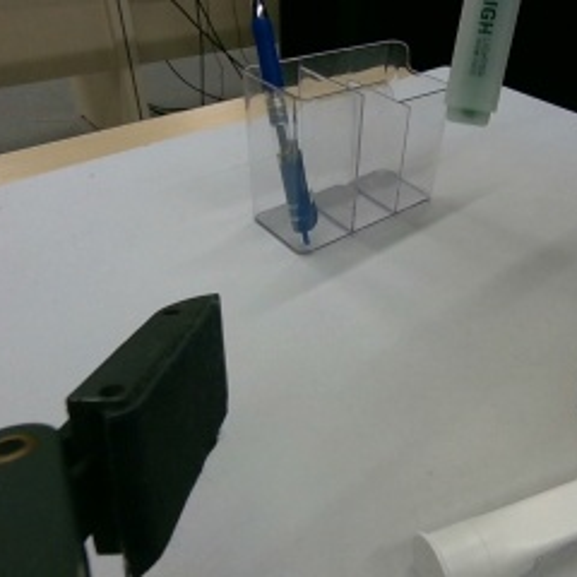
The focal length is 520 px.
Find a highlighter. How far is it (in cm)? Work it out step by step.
Position in the image: (479, 61)
Edge pixels: (452, 54), (506, 65)
Size in the image = sqrt((506 - 452)^2 + (65 - 54)^2) = 55 px
Physical size ≈ 2.5 cm
Depth = focal length * physical size / size in the image = 520 * 2.5 / 55 = 23.6 cm
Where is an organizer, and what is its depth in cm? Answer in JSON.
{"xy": [373, 131], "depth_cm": 31.4}
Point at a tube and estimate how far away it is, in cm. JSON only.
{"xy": [530, 534], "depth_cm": 18.2}
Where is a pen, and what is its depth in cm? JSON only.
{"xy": [284, 131], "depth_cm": 29.2}
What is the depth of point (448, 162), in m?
0.456
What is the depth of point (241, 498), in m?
0.208
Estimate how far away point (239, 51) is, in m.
1.645
